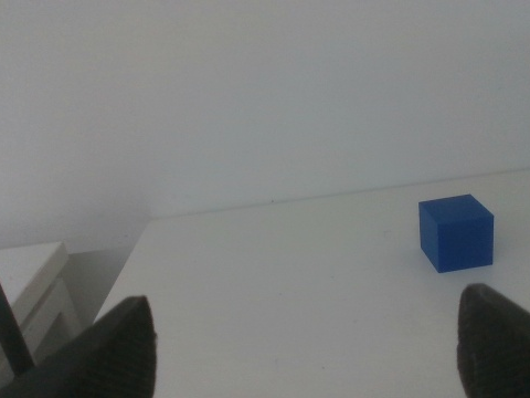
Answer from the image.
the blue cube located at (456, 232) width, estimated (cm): 7
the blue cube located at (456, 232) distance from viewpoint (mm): 423
